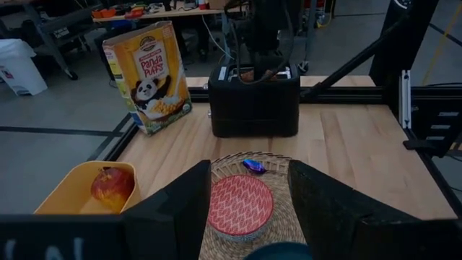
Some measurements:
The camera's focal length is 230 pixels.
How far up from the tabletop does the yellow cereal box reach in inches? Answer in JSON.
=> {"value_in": 10.4}
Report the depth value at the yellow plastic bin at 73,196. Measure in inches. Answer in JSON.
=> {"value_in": 18.5}
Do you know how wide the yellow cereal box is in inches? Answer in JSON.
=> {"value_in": 7.4}
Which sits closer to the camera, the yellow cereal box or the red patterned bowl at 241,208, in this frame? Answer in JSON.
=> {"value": "red patterned bowl"}
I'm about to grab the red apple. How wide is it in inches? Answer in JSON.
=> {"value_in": 2.8}
